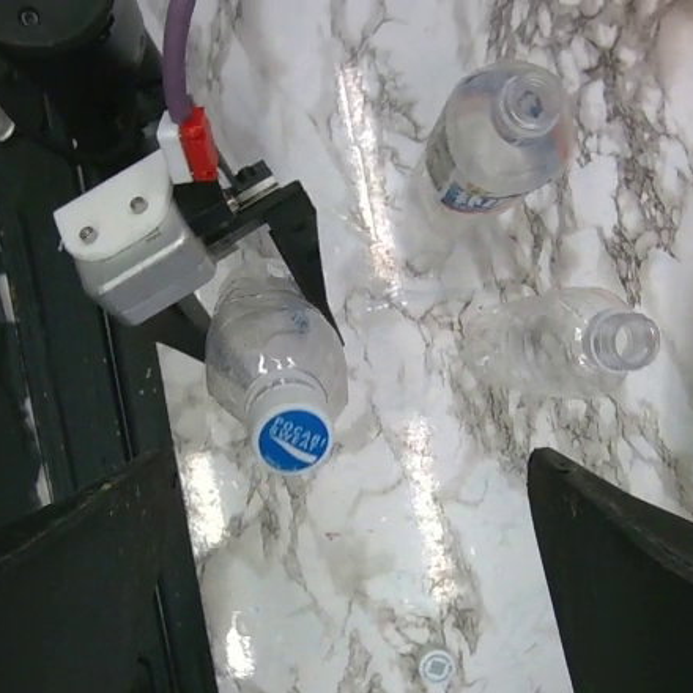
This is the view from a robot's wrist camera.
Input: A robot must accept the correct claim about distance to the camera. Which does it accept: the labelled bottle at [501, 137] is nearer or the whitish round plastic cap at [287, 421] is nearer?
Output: the whitish round plastic cap is nearer
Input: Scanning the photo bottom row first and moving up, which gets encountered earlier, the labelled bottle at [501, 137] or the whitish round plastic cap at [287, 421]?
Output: the whitish round plastic cap
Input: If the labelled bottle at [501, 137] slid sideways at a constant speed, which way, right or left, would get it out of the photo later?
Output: left
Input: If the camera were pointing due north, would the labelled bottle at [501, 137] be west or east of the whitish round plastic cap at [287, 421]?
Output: east
